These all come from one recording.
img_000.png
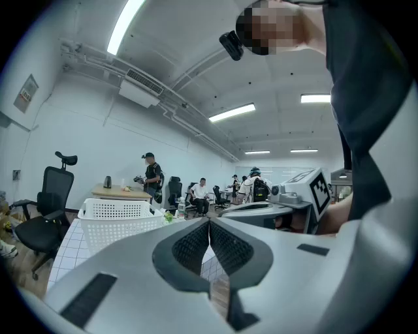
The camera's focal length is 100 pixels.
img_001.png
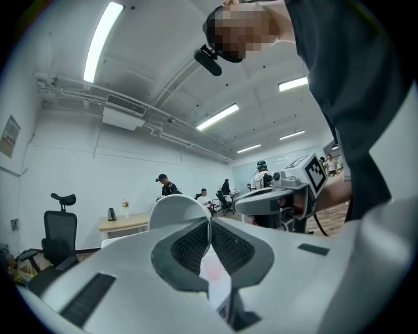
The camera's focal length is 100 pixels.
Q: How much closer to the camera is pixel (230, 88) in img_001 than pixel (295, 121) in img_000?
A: 0.70 metres
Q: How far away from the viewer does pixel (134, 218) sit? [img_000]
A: 0.31 metres
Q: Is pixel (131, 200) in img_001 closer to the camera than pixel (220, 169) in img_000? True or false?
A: true
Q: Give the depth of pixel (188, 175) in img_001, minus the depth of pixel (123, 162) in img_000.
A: 1.55 metres
